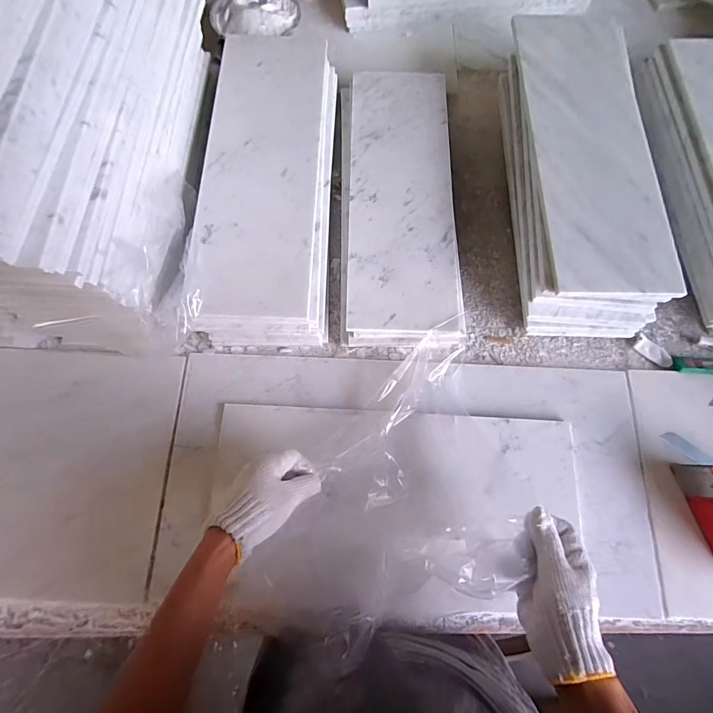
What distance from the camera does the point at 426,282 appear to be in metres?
0.540

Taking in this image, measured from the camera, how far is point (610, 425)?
528mm

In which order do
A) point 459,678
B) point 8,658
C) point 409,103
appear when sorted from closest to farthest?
1. point 459,678
2. point 409,103
3. point 8,658

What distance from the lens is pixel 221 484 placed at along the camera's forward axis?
492 mm

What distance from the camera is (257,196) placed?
513 millimetres

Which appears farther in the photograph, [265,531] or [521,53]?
[521,53]

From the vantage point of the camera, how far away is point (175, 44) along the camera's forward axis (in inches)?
19.29

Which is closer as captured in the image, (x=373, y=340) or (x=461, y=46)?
(x=373, y=340)

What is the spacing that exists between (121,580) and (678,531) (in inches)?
27.13

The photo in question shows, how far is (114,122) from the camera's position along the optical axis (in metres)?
0.372

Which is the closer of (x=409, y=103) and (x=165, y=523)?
(x=165, y=523)

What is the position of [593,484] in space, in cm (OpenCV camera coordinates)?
(30.4, 16.5, 50.1)

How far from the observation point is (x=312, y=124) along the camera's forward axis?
548mm

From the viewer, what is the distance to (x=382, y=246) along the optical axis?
555mm

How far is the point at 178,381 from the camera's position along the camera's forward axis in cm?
53.4

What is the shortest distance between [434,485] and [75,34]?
56.3 cm

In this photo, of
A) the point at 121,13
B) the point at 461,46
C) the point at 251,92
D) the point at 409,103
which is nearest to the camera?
the point at 121,13

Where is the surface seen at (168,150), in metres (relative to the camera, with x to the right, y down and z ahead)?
(-0.239, -0.260, 0.494)

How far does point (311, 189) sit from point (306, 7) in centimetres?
49.9

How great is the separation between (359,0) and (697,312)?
2.526 ft

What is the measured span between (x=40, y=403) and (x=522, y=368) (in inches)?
25.77

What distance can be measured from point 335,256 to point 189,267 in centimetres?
21.6

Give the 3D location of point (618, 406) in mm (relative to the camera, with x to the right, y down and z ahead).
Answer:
(360, 68, 536)
